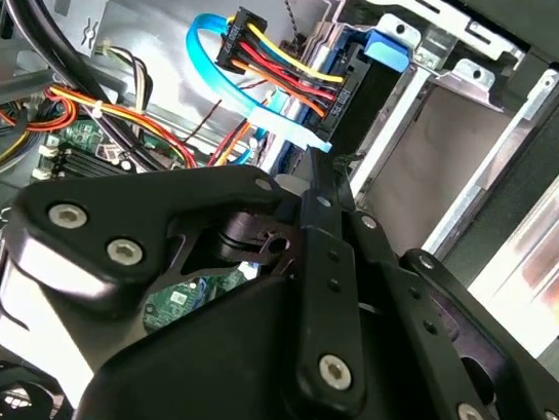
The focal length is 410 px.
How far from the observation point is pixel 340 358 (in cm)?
6.6

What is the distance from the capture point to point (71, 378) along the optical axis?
6.8 centimetres

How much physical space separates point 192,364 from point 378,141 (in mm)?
132

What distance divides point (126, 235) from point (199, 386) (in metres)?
0.030

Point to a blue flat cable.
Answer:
[232, 89]

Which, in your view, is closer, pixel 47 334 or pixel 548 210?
pixel 47 334

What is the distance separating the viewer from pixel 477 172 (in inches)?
6.42

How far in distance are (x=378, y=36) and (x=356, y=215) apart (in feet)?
0.246

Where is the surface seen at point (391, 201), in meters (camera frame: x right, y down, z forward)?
(0.080, -0.006, 0.289)

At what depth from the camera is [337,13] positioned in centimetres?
18.3

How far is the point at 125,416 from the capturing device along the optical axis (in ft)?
0.175

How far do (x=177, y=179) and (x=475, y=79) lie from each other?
12.5 cm

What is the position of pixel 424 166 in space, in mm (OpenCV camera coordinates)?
(94, -28, 261)

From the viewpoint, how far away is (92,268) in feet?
0.219

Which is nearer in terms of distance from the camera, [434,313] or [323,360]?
[323,360]

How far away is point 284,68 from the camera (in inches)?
6.34

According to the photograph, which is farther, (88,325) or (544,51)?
(544,51)

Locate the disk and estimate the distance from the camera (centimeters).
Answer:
(358, 100), 16.3 centimeters

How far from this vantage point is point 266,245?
0.117 meters
